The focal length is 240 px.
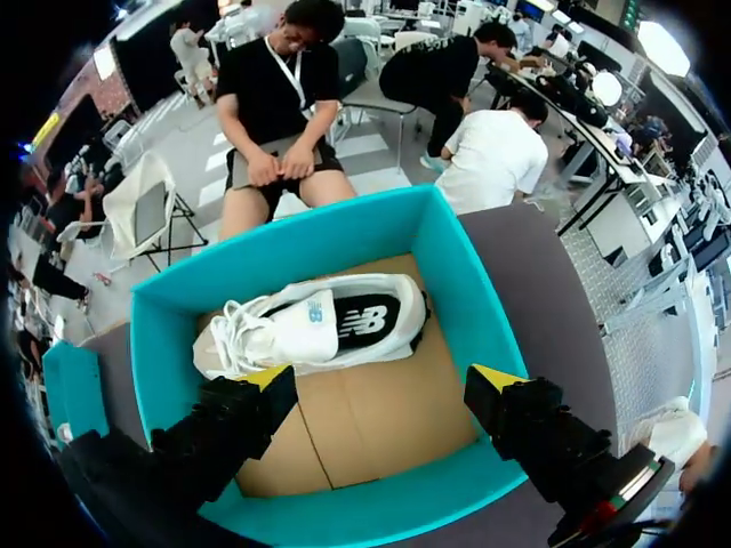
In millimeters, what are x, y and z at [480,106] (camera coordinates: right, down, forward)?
(1053, -1871, 1923)

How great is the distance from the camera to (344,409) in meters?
0.266

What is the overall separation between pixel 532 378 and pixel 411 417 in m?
0.193

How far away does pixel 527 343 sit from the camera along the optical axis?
313 mm

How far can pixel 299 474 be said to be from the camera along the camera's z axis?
0.225 metres

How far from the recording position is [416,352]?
29.7 centimetres

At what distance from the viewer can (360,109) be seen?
5.801ft

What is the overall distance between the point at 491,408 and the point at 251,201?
0.787m

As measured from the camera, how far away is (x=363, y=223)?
24.7 centimetres

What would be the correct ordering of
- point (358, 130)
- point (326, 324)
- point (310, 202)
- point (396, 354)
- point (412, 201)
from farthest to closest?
point (358, 130) > point (310, 202) > point (396, 354) > point (412, 201) > point (326, 324)

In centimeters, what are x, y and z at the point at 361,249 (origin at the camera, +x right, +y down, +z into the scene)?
(-2.5, -3.9, 29.6)

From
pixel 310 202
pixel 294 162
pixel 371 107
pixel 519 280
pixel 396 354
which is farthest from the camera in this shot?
pixel 371 107

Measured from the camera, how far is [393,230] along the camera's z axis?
279mm

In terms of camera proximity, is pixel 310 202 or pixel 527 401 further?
pixel 310 202

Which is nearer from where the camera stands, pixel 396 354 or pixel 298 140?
pixel 396 354

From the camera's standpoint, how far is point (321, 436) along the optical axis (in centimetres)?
25.0

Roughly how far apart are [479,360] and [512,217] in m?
0.307

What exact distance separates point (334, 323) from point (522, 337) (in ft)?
0.933

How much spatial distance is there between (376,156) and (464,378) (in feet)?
5.225

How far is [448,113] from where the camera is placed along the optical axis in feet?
3.580

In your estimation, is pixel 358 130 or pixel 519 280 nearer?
pixel 519 280

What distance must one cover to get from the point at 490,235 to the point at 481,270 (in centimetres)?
22.9

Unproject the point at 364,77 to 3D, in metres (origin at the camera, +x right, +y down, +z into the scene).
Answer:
(-0.117, -1.390, 1.199)
